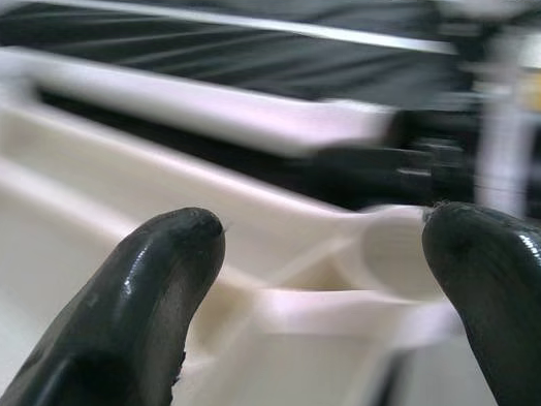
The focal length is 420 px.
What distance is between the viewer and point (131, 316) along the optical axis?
62 mm

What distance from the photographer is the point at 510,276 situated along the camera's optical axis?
0.07 meters

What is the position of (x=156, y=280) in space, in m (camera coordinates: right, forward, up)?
(-0.018, 0.069, -0.013)

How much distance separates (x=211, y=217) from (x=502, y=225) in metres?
0.06

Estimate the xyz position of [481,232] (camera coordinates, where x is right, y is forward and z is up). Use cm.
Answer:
(4.0, 7.7, -0.6)

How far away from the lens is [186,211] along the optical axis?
96 millimetres

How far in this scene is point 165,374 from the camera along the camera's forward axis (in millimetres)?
73

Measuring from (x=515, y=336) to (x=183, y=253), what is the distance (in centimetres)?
5.9

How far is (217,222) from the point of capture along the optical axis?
0.10 meters

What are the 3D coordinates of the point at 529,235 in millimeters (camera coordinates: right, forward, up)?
(44, 69, -5)

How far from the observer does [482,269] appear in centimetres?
7.6

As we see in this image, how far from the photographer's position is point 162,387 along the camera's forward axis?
0.235ft

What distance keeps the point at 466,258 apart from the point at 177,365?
0.06 m

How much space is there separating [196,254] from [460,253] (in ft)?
0.18

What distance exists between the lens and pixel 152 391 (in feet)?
0.22

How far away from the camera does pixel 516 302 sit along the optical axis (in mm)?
66

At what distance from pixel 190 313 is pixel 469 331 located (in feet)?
0.18
